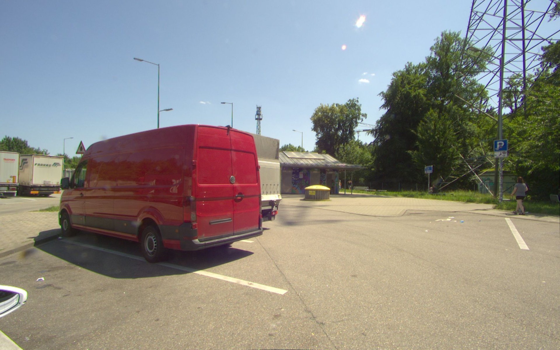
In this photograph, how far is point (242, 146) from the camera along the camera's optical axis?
5833 millimetres

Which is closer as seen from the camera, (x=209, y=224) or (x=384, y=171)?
(x=209, y=224)

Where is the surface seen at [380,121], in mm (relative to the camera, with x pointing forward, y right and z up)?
(55889, 19499, 11085)

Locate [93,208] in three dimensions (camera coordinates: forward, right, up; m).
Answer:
(6.93, -4.53, -0.64)

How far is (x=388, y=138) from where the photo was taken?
5361cm

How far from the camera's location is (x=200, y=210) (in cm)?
494

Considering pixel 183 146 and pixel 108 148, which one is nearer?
pixel 183 146

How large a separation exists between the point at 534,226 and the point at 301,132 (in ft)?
179

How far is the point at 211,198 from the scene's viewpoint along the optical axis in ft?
16.8

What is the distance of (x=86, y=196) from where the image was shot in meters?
7.30

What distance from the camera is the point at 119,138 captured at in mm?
6592

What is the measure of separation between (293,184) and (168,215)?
24590 mm

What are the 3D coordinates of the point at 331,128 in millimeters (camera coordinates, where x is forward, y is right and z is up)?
(64750, 11556, 11252)

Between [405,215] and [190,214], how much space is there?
11.4 meters

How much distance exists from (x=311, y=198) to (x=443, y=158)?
18.4m

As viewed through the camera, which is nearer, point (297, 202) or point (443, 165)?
point (297, 202)

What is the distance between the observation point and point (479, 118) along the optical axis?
52.1 metres

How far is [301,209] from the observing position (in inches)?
628

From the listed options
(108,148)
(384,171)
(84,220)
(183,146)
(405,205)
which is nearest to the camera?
(183,146)

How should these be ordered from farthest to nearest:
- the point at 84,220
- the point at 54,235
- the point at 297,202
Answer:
the point at 297,202 > the point at 54,235 > the point at 84,220

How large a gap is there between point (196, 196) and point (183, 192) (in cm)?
24

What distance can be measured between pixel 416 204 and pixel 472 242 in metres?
12.1

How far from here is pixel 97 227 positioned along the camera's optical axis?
6888 mm
